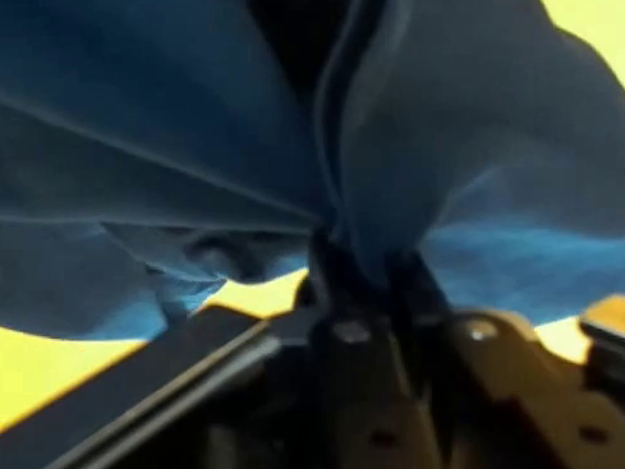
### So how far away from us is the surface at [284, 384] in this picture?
Somewhere near 13 cm.

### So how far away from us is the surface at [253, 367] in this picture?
Somewhere near 12 cm.

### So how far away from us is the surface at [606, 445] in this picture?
Somewhere near 10 cm.

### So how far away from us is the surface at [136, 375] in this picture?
Somewhere near 12 cm.

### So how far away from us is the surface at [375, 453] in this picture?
Somewhere near 10 cm.

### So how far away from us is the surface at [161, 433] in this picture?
Somewhere near 11 cm.

